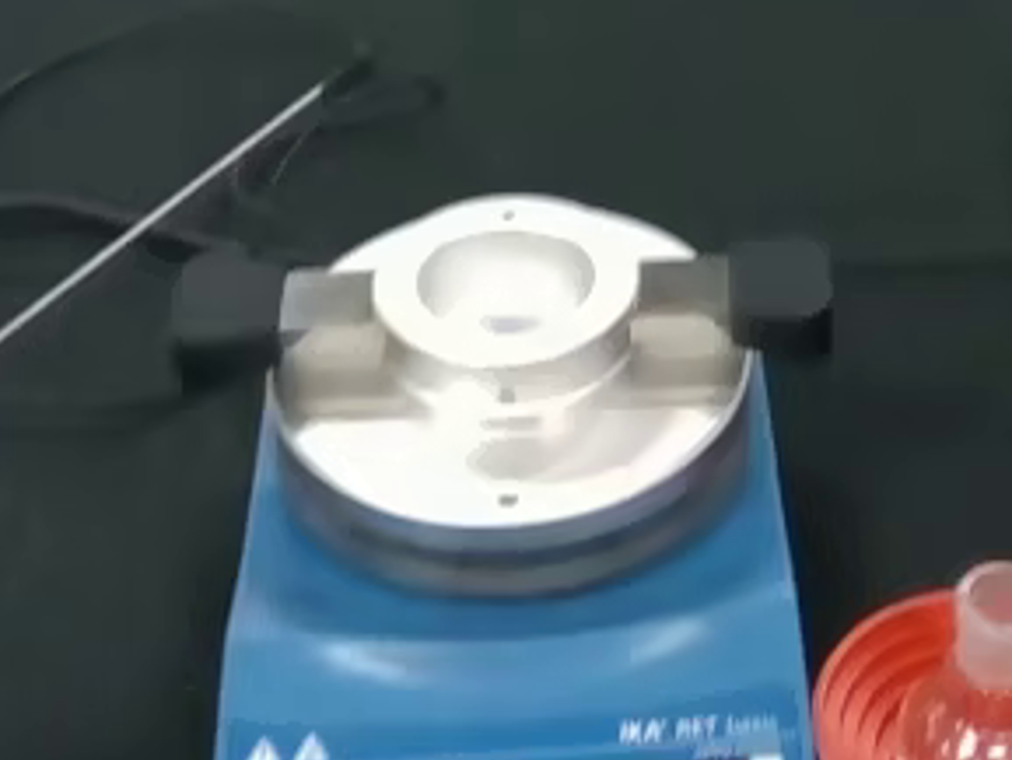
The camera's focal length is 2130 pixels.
Would the round silver top plate go between two walls 5cm apart? No
How far back from the lens is the round silver top plate? Roughly is fine. Approximately 60cm
